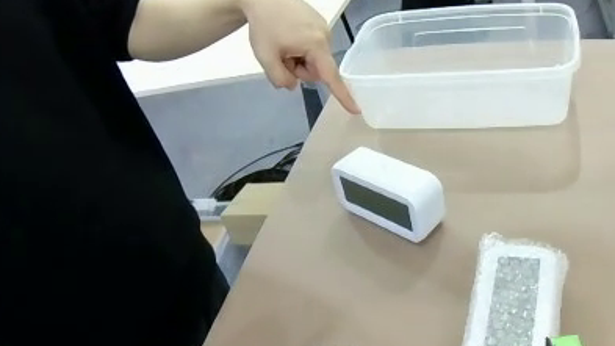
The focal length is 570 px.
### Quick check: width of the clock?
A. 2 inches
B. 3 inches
B

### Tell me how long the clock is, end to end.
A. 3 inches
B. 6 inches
B

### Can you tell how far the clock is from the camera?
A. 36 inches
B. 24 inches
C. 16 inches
B

